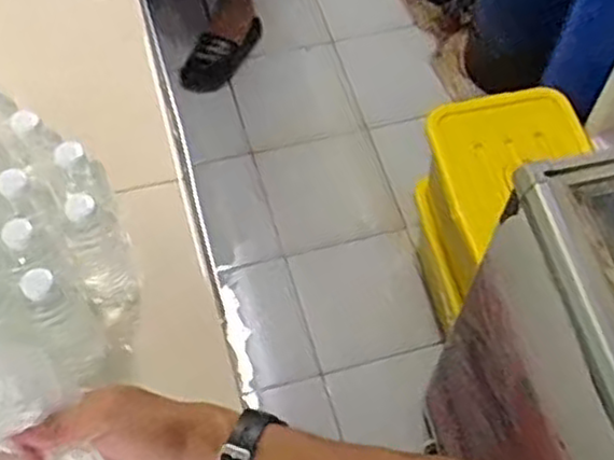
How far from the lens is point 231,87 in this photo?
2.024m

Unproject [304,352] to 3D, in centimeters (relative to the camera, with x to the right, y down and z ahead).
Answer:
(-0.5, 27.0, 166.1)

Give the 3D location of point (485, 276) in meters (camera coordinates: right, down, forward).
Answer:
(0.254, 0.066, 1.073)

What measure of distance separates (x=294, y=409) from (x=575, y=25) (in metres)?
0.980

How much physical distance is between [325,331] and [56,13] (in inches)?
32.43

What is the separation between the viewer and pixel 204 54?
6.684ft

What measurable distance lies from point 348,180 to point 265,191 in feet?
0.716

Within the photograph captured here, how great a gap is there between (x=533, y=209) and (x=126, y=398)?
55.4cm

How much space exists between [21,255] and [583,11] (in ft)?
3.990

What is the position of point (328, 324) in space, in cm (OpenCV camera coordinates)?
(4.7, 21.1, 167.7)

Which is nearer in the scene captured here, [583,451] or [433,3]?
[583,451]

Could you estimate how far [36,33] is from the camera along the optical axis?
4.738 ft

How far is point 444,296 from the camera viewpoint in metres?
1.616

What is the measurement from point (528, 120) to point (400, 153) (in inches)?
20.07

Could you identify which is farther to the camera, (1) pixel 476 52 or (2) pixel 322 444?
(1) pixel 476 52

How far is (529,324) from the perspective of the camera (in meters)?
0.946

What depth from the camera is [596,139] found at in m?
1.481

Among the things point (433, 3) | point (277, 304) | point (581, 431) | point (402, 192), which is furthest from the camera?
point (433, 3)

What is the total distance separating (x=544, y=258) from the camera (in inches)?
34.11

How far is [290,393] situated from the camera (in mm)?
1630

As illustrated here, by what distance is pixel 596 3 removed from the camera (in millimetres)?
1464

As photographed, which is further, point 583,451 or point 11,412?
point 583,451

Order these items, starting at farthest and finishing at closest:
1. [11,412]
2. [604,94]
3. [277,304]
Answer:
[277,304], [604,94], [11,412]
